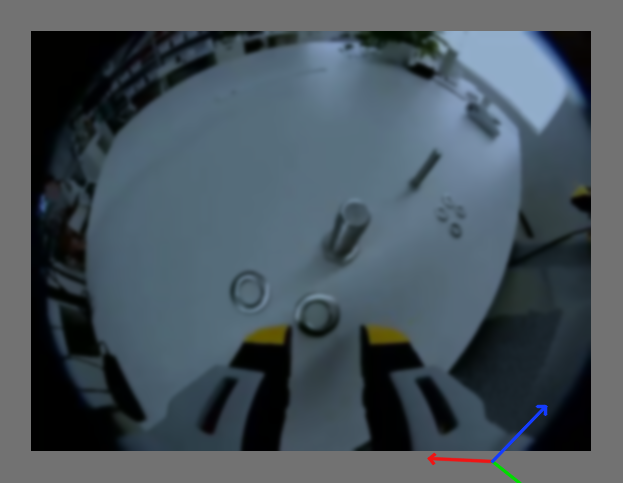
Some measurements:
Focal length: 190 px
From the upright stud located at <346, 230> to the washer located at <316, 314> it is eight centimetres.
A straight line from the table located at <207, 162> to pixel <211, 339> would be twenty-two centimetres long.
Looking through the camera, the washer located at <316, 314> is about fifteen centimetres away.
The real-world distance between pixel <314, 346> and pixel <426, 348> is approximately eleven centimetres.
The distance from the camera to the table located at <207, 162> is twenty centimetres.
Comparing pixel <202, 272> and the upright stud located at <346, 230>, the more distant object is pixel <202, 272>.
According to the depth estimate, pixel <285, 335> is nine centimetres from the camera.
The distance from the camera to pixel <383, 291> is sixteen centimetres.
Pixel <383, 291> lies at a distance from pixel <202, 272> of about eighteen centimetres.
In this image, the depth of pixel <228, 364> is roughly thirteen centimetres.
